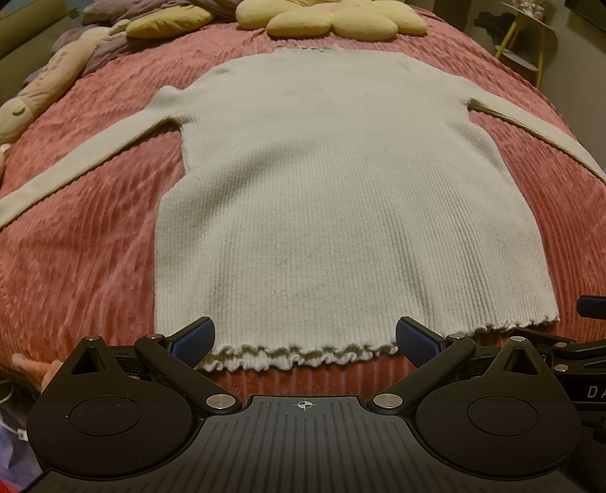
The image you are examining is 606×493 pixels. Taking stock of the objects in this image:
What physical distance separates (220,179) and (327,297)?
0.14 metres

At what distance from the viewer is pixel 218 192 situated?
0.793 feet

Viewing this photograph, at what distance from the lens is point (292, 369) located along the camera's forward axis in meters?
0.20

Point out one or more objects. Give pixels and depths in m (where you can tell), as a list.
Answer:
- pink bedspread [88,242]: 0.253 m
- cream ribbed long-sleeved sweater [333,196]: 0.248 m
- yellow flower-shaped cushion [328,17]: 0.513 m
- long plush toy [48,84]

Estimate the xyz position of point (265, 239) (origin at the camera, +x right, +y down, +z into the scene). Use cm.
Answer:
(-3.1, -0.9, 23.2)

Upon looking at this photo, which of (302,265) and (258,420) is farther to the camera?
(302,265)

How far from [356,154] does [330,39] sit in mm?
451

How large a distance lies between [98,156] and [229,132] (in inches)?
8.45

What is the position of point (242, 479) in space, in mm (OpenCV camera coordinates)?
(-11, 42, 38)

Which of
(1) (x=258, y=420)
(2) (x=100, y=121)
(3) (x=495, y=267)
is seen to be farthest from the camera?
(2) (x=100, y=121)

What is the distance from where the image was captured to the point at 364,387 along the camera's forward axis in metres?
0.19

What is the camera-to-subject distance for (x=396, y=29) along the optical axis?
496 millimetres

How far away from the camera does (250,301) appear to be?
213 mm

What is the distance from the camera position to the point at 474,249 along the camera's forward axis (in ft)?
0.74

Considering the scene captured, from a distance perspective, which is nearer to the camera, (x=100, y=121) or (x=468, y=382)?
(x=468, y=382)

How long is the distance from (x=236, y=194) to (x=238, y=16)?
68.9 centimetres

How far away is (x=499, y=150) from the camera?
0.29 m

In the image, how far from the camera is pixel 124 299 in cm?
21.8
